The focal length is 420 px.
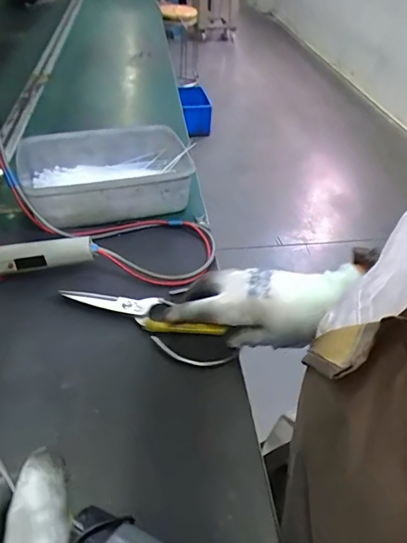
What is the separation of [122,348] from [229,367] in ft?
0.343

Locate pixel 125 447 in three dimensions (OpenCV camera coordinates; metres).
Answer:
(-0.063, 0.143, 0.338)

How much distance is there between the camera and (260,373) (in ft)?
1.847

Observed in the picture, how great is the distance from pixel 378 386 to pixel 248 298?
0.191 m

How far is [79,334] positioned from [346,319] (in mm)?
276

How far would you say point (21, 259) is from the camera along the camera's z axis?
455 mm

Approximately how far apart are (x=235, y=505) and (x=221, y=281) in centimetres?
18.5

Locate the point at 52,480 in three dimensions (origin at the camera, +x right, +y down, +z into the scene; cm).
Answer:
(-7.1, 9.8, 19.6)

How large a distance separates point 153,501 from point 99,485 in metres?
0.043

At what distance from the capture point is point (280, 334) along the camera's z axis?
14.49 inches

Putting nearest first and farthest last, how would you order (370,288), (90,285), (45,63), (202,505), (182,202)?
(370,288) → (202,505) → (90,285) → (182,202) → (45,63)

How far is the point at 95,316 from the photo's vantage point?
0.429m

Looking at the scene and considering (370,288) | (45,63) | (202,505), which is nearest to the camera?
(370,288)

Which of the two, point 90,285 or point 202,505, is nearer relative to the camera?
point 202,505

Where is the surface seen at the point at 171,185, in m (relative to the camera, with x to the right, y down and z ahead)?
(-0.042, -0.112, 0.547)

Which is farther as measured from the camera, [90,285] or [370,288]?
[90,285]

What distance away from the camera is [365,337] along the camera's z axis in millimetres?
196

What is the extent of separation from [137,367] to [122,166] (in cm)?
36.8

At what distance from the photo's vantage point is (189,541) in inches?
11.67

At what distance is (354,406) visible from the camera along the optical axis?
18.3cm

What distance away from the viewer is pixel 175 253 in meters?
0.519

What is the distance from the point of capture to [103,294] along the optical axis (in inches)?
17.72

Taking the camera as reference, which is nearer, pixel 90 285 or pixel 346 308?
pixel 346 308
